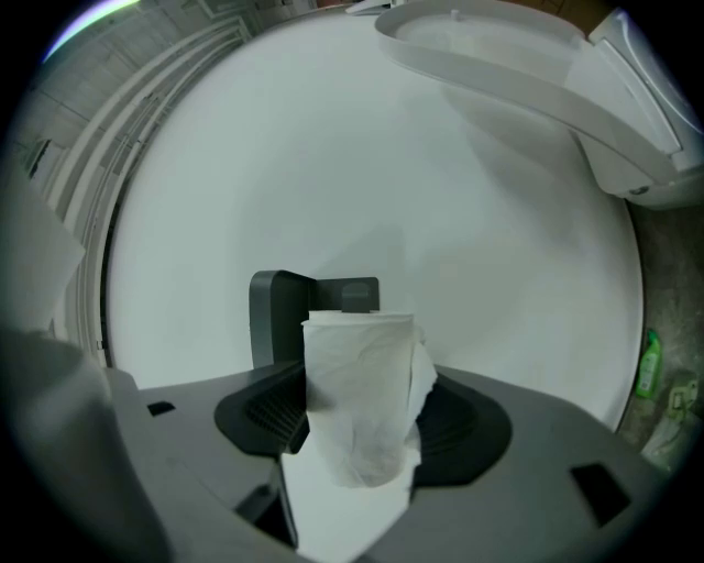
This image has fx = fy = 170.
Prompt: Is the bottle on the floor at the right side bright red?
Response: No, the bottle on the floor at the right is green.

Prompt: nearer the camera? the point at <329, 423> or the point at <458, 295>
Answer in a sentence.
Response: From the camera's viewpoint, the closer of the point at <329, 423> and the point at <458, 295> is the point at <329, 423>.

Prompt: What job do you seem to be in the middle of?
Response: I seem to be handling a white paper roll with my gripper over a white table.

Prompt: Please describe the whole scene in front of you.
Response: A gripper with dark pads holds a white, papery roll above a large white table, next to a dark, angular piece. A curved white structure stands at the upper right, and a green bottle lies on the floor beyond the table's right edge. White panelled surfaces are visible at the upper left.

Prompt: Say the depth of the slim toilet paper roll near <361, 396>. Answer in a sentence.
Response: In this image, the depth of the slim toilet paper roll near <361, 396> is roughly 0.071 meters.

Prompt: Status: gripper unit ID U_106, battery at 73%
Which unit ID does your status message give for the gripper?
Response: U_106

